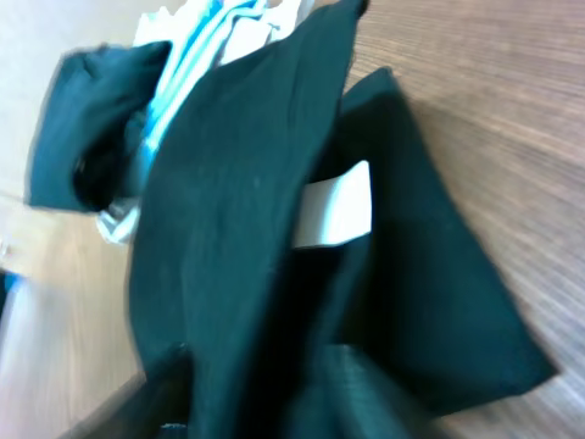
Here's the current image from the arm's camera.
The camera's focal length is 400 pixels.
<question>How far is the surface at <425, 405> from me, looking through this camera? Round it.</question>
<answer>16 cm.</answer>
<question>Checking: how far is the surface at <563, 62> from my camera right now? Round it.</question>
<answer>19 cm.</answer>
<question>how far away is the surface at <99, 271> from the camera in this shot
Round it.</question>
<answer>45 cm.</answer>
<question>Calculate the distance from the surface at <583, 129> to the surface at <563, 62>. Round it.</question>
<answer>4 cm.</answer>
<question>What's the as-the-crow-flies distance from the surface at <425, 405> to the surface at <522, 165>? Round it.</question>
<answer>11 cm.</answer>
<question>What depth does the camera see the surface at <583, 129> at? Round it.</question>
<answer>17 cm.</answer>
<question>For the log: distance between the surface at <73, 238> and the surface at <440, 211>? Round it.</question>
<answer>56 cm.</answer>
